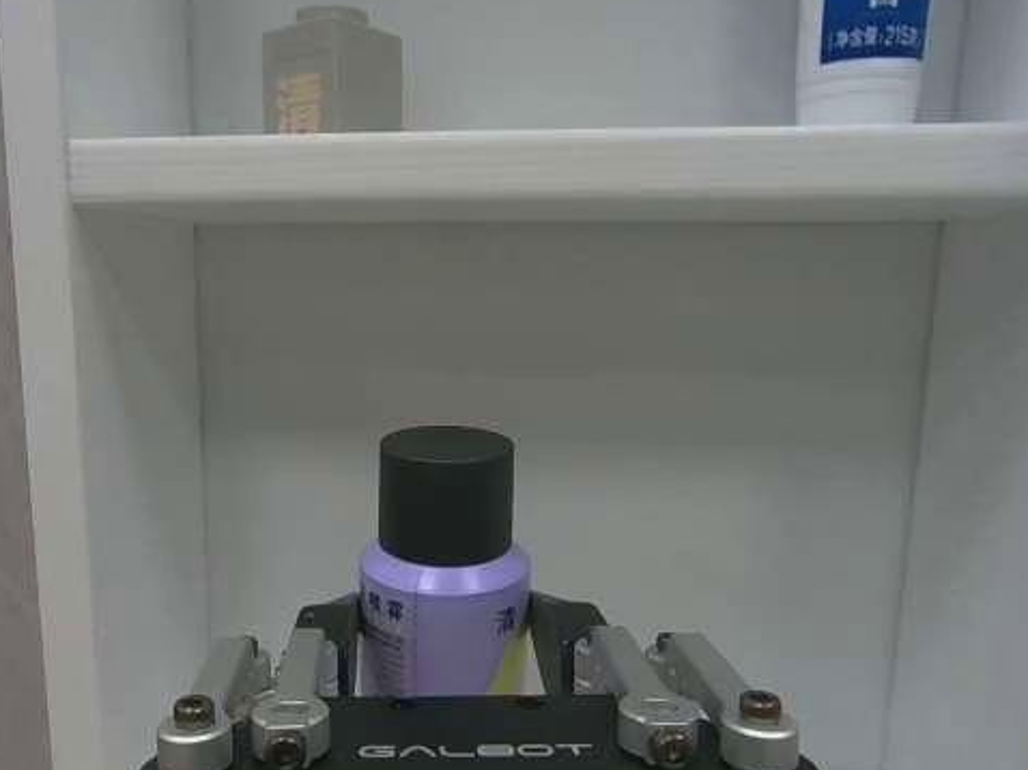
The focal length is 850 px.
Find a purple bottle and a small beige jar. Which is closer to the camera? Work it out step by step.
Purple bottle: pixel (446, 586), depth ≈ 19.5 cm
Small beige jar: pixel (332, 67), depth ≈ 24.9 cm
Compare the depths: 19.5 < 24.9
Closer to the camera: purple bottle
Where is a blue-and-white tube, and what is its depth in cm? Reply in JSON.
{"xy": [872, 7], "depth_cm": 23.5}
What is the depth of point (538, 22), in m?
0.294
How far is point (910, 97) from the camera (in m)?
0.242
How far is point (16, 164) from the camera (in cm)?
23.2
